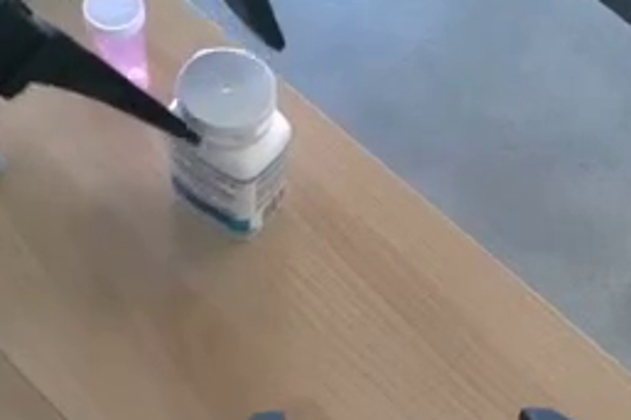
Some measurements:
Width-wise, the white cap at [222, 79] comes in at 0.04 meters.
